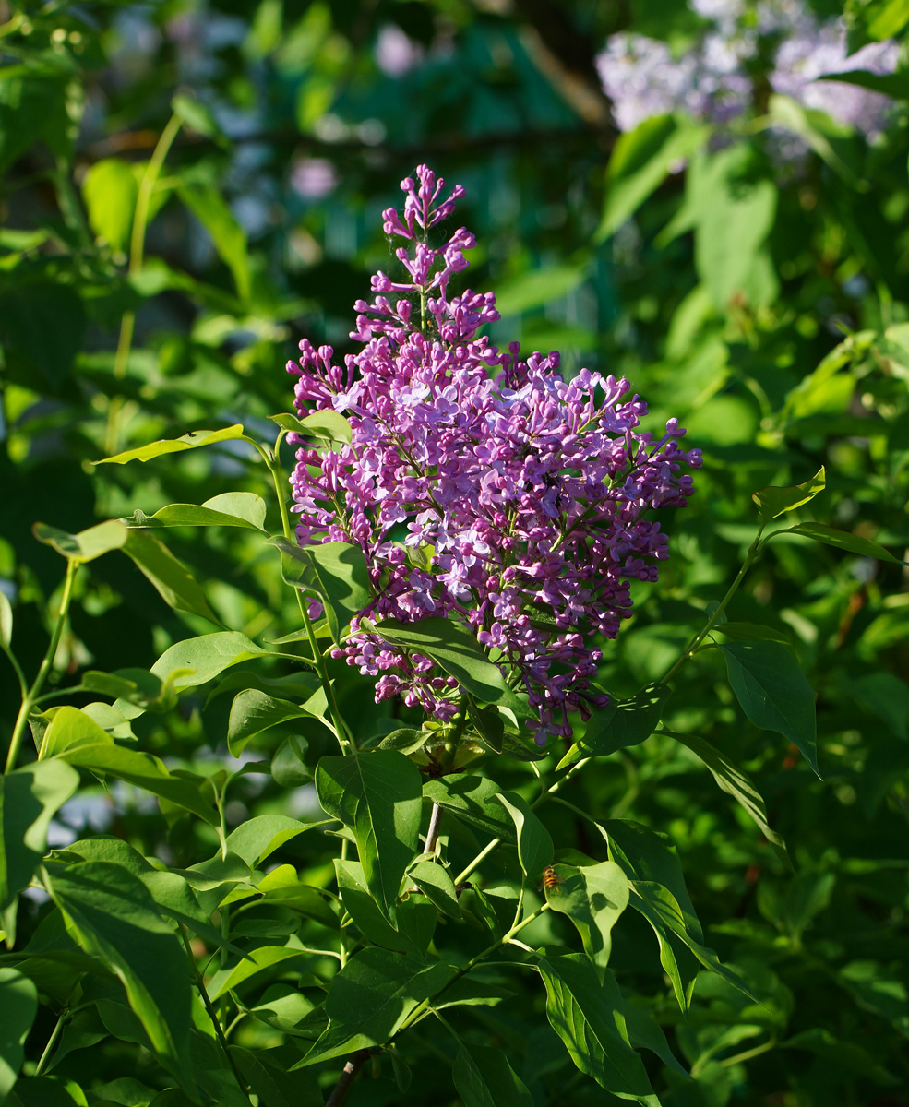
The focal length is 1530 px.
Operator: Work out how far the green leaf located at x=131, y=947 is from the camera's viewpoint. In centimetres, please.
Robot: 42.7 cm
